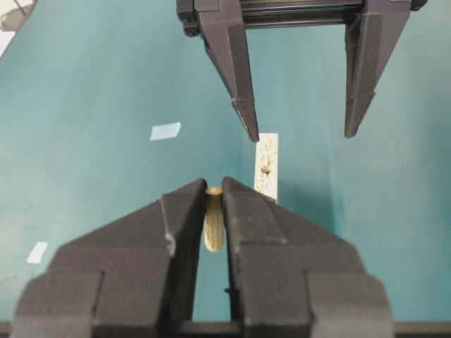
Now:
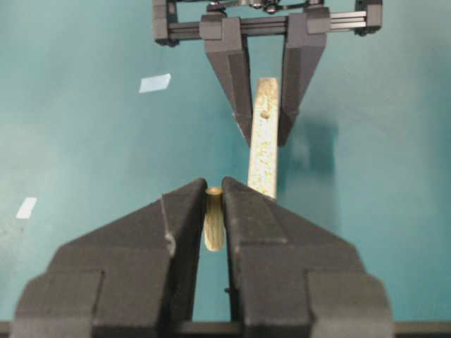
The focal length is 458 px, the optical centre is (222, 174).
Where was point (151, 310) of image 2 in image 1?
on the gripper
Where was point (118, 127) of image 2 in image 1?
[128, 173]
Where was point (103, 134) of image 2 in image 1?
[113, 180]
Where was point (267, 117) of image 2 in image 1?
[267, 173]
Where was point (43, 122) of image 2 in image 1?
[57, 168]
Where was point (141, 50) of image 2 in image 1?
[153, 98]
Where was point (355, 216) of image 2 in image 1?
hidden
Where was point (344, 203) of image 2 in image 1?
hidden
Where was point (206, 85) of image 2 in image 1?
[214, 134]
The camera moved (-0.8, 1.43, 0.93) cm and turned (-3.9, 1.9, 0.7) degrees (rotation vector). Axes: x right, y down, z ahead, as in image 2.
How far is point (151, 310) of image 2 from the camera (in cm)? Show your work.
Same point in image 1: it moves with the camera, so can't triangulate
Depth by eye ≈ 7.8 cm
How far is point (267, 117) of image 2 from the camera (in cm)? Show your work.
Same point in image 1: (267, 173)
Lens distortion: small
With the camera's turn undone = (267, 173) rotated by (3.9, -1.9, -0.7) degrees = (252, 141)
Parallax in y = 141 − 117 = 24 px
Pixels from centre = 141 − 174 = -33 px
Depth = (focal length × move down − pixels from centre × move ahead) / parallax = (458 × 1.43 − (-33) × 0.93) / 24 = (654.94 − (-30.69)) / 24 = 685.63 / 24 = 28.6 cm
